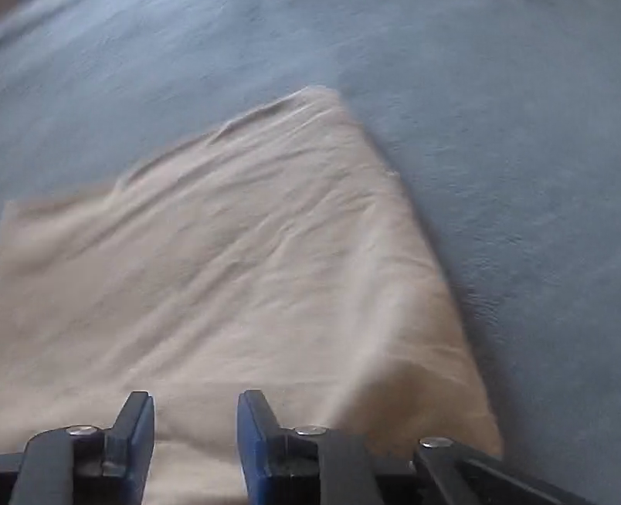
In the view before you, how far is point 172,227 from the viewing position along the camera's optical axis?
294 millimetres

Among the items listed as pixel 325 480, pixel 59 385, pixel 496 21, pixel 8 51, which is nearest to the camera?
pixel 325 480

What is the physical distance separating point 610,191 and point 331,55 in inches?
8.98

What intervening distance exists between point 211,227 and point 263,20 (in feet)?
0.885

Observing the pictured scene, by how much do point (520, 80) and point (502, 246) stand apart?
13.1 centimetres

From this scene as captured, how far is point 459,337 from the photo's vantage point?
226 mm

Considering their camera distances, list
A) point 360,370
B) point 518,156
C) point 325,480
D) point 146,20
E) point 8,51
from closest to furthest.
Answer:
point 325,480
point 360,370
point 518,156
point 146,20
point 8,51

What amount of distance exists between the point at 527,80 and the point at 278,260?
0.204 meters

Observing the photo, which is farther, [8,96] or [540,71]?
[8,96]

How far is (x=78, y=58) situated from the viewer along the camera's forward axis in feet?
1.847

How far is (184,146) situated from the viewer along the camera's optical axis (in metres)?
0.341

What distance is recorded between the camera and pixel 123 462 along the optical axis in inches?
3.40

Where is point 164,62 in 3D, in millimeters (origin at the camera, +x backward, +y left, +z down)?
(-487, 127, -173)

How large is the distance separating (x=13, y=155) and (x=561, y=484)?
1.654ft

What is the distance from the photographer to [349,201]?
0.277 meters

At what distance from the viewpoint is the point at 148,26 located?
21.65 inches

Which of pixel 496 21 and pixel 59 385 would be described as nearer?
pixel 59 385

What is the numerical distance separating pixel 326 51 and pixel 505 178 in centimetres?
18.8

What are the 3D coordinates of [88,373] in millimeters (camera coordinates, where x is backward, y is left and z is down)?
(-249, 102, 56)

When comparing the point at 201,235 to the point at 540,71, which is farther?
the point at 540,71

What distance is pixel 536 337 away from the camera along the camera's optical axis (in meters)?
0.238

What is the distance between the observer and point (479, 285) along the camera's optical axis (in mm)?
262

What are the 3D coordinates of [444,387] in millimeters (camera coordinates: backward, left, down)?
(-205, -51, 49)
